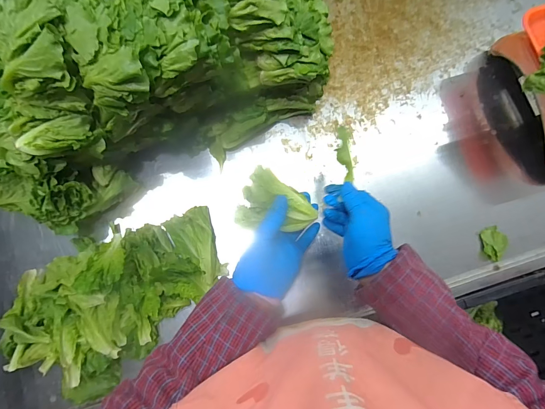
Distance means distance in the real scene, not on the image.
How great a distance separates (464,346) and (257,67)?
46.0 centimetres

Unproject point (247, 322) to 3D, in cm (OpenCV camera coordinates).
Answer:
(-2.8, 13.1, 33.7)

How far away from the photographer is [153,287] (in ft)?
1.668

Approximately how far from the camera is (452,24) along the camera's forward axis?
63.2 centimetres

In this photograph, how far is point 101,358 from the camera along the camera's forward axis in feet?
1.568

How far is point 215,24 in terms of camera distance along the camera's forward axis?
15.39 inches

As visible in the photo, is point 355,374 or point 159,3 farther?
point 159,3

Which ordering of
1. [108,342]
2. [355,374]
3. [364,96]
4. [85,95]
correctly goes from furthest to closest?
[364,96]
[108,342]
[85,95]
[355,374]

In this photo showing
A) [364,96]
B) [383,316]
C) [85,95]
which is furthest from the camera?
[364,96]

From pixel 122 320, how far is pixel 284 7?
0.550 metres

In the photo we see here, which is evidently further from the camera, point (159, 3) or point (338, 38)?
point (338, 38)

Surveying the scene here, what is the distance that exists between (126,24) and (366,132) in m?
0.430

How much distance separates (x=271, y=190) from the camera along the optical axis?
382mm

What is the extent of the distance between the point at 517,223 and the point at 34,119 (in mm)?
806

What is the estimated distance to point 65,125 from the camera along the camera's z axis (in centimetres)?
42.5

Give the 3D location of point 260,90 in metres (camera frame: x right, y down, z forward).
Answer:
(-0.020, -0.200, 0.533)

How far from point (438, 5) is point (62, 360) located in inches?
37.53

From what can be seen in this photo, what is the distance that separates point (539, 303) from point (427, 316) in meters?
0.603

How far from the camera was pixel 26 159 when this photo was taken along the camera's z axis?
431 millimetres

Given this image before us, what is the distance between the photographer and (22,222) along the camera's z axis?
1.832 feet

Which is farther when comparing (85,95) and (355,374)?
(85,95)

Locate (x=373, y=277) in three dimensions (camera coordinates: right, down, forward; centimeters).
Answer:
(11.7, 8.5, 35.2)

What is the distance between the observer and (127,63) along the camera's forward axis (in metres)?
0.345
